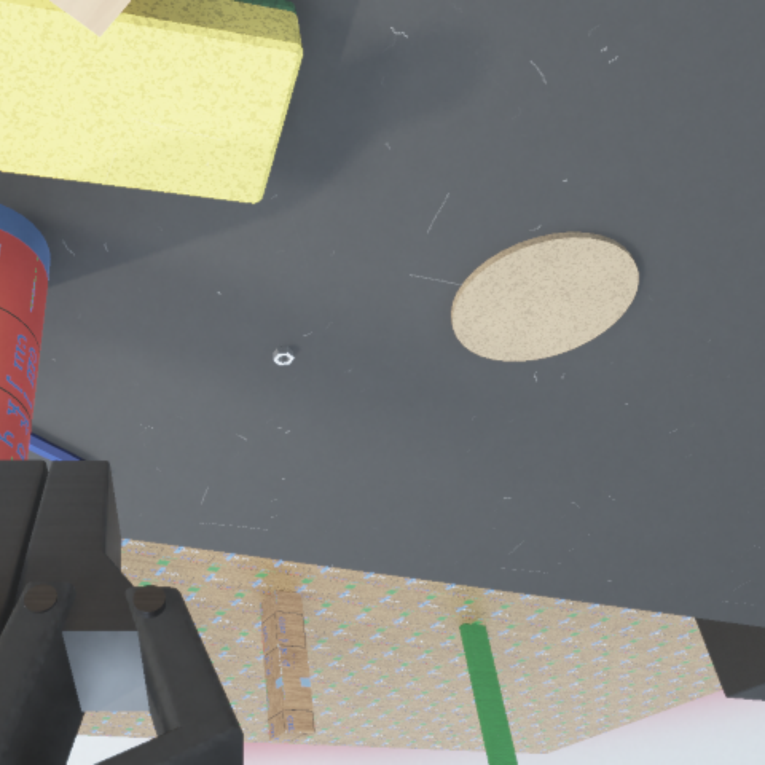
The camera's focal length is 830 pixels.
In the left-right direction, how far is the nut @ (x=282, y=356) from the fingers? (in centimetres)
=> Right: 4.6 cm.
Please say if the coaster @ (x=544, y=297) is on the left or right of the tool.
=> Right.
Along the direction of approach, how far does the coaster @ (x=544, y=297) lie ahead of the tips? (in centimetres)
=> 25.7 cm.
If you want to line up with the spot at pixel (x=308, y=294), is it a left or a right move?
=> Right.
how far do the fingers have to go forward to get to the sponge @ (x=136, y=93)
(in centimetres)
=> 18.5 cm.
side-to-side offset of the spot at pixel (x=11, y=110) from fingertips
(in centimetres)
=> Left: 5.1 cm.
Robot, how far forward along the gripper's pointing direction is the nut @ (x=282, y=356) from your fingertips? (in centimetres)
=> 26.2 cm.
